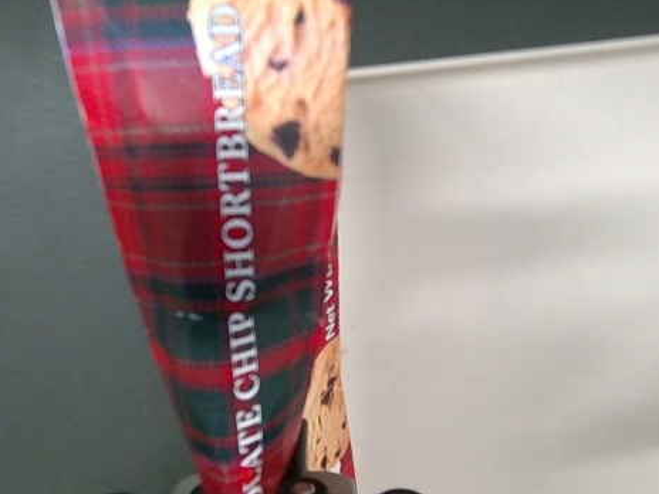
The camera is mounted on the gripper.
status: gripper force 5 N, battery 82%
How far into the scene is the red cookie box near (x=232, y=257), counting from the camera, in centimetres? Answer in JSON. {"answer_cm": 8.6}
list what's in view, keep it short shortbread package, off-white panel, dark grey-green surface, gripper parts at bottom edge
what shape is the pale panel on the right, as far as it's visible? It looks like a flat rectangle with a straight top edge, running out of frame on the right.
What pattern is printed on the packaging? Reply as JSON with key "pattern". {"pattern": "tartan plaid"}
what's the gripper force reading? 5 N
